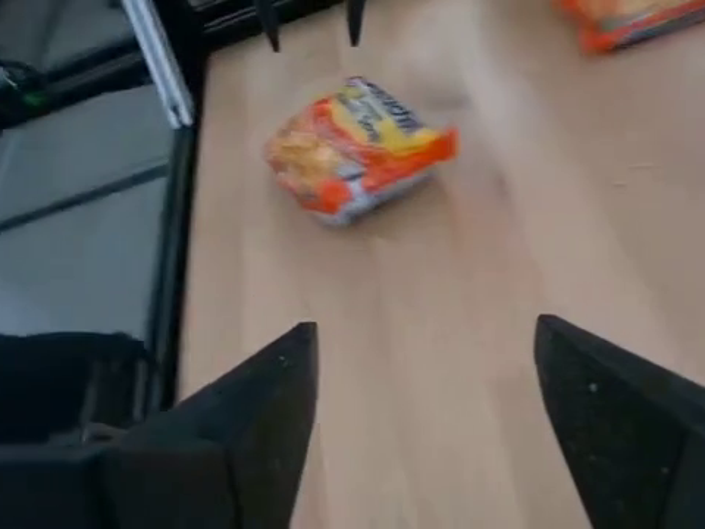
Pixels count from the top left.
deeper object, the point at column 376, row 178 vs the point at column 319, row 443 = the point at column 376, row 178
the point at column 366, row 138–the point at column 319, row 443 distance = 18.6 cm
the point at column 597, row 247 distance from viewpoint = 26.2 cm
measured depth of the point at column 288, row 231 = 34.3 cm
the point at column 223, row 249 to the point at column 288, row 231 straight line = 5.1 cm
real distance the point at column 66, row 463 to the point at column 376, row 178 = 27.5 cm
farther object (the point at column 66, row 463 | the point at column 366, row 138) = the point at column 366, row 138
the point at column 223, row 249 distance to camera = 35.5 cm
